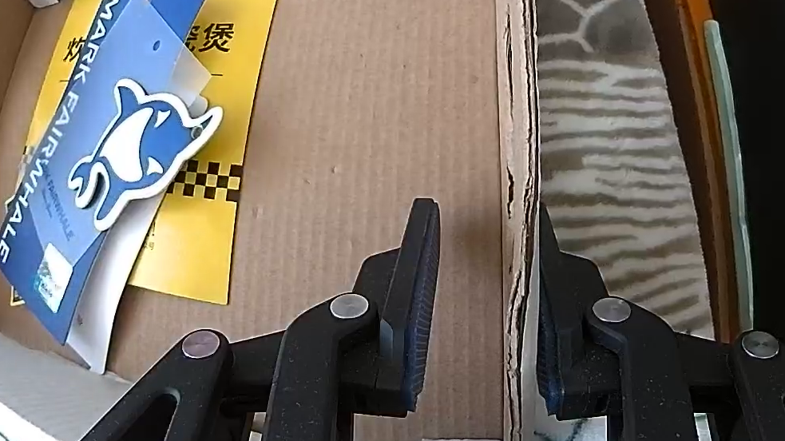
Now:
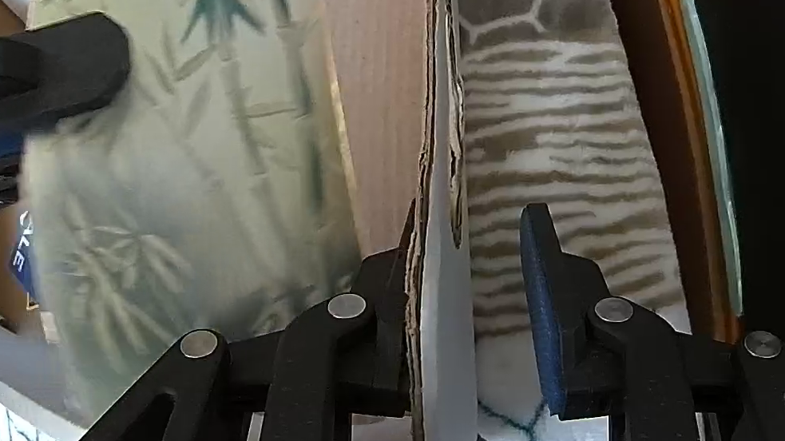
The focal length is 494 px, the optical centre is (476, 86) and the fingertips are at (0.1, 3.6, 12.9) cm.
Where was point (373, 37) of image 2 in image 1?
[415, 44]
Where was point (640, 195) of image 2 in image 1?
[680, 221]
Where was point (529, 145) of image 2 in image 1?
[575, 166]
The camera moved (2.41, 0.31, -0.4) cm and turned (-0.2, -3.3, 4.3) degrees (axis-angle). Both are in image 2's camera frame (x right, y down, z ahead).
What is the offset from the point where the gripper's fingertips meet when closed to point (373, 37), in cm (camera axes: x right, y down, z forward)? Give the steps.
Match in image 1: (415, 44)
Lens distortion: small
With the camera's turn undone = (415, 44) rotated by (0.2, 3.3, -4.3) degrees = (441, 46)
Shift in x = 441 - 373 = 68 px
Pixels from centre = 441 - 476 = -35 px
Depth = (focal length * move right - pixels from centre * move ahead) / shift = (494 * 2.41 - (-35) * (-0.4)) / 68 = (1190.54 - 14) / 68 = 1176.54 / 68 = 17.3 cm
Right of the camera = (x - centre x) * depth / focal length = (373 - 476) * 17.3 / 494 = -3.6 cm
Down from the camera = (y - centre y) * depth / focal length = (37 - 86) * 17.3 / 494 = -1.7 cm
From the fingertips = (right, down, depth) - fingertips = (-3.6, -1.7, 17.3) - (0.1, 3.6, 12.9) = (-3.7, -5.3, 4.4) cm
Would the fingertips close on that exact spot? no
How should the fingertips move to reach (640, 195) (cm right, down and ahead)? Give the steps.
Match in image 1: (680, 221)
Lens distortion: too large to triangulate
Depth by eye ≈ 13.9 cm
Right of the camera ≈ 4.9 cm
Down from the camera ≈ 3.2 cm
From the fingertips = (right, down, depth) - fingertips = (4.9, 3.2, 13.9) - (0.1, 3.6, 12.9) = (4.8, -0.4, 1.0) cm
Would the fingertips close on that exact spot? maybe
